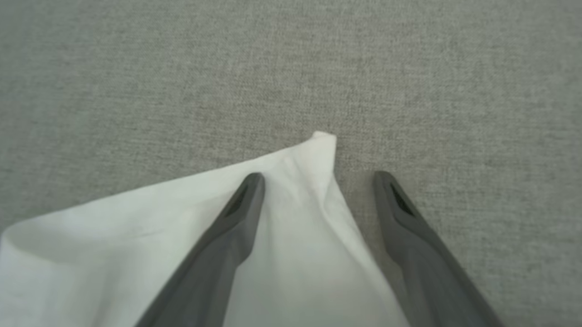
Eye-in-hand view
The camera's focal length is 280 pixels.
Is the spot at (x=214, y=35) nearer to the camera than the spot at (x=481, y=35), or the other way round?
the spot at (x=481, y=35)
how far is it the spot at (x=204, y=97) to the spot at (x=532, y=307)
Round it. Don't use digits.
six inches
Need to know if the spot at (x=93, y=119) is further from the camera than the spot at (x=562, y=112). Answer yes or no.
yes
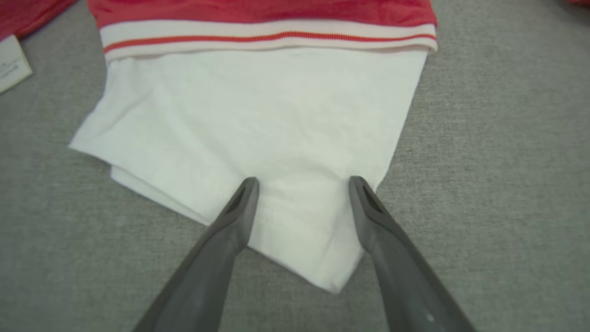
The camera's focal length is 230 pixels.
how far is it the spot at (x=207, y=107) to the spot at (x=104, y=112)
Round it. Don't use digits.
two inches
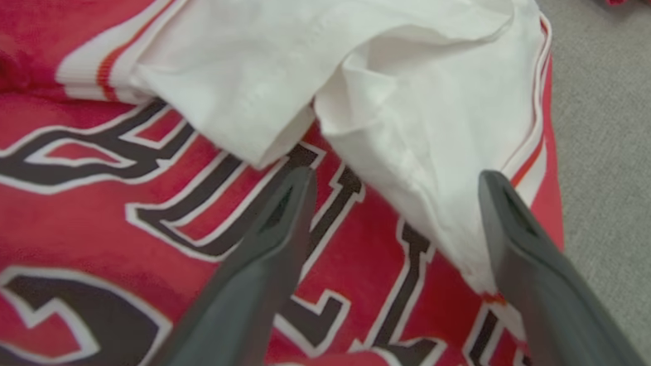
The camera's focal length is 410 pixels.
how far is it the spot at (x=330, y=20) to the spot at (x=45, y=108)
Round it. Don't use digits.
three inches
